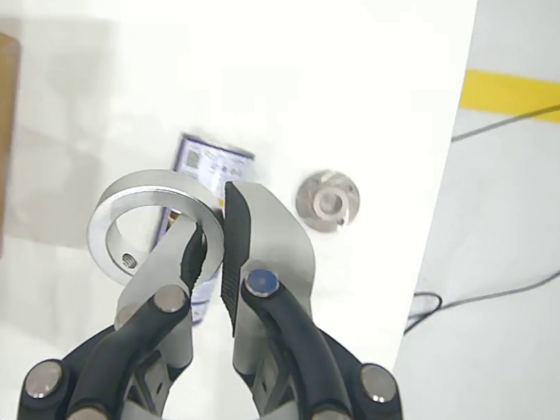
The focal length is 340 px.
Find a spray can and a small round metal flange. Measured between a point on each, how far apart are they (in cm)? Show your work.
Spray can: at (213, 163), depth ≈ 26.0 cm
Small round metal flange: at (327, 200), depth ≈ 31.2 cm
Gap across the image ≈ 10.7 cm
Depth gap = 31.2 - 26.0 = 5.2 cm
Distance = sqrt(gap across the image^2 + depth gap^2) = sqrt(10.7^2 + 5.2^2) = 11.9 cm
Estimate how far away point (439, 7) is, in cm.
28.9
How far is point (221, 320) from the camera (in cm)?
33.7
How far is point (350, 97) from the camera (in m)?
0.305
